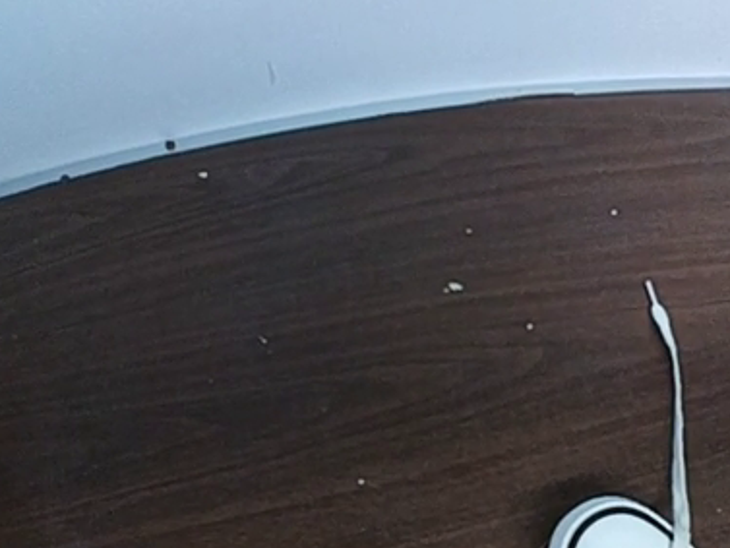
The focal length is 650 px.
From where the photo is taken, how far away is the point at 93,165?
1.691 ft

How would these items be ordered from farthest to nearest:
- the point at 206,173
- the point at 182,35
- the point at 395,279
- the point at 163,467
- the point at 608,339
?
the point at 206,173 > the point at 182,35 > the point at 395,279 > the point at 608,339 > the point at 163,467

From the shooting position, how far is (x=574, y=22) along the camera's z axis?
49.6 cm

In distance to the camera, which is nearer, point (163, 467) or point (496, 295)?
point (163, 467)

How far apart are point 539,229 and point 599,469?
0.177 meters

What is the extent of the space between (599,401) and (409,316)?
130mm

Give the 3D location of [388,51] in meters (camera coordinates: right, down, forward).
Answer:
(0.016, -0.177, 0.500)

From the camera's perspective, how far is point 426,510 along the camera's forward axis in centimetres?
33.9

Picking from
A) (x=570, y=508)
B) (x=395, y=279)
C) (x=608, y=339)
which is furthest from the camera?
(x=395, y=279)

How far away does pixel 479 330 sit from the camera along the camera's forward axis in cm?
40.3

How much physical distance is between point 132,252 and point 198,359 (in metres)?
0.108

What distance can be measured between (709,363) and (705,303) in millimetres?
48

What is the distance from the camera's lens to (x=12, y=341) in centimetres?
41.8

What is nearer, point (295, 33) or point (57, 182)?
point (295, 33)

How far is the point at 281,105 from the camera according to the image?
0.528 metres

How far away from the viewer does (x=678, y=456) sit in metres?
0.344

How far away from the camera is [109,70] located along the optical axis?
1.528 ft

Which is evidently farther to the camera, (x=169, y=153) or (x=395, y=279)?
(x=169, y=153)

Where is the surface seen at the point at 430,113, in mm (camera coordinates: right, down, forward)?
(52, -132, 522)

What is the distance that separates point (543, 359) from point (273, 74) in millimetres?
301

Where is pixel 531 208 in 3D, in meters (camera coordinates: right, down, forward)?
(0.119, -0.049, 0.459)

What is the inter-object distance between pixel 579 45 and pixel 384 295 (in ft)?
0.941

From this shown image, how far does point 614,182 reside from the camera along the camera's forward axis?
0.471 m
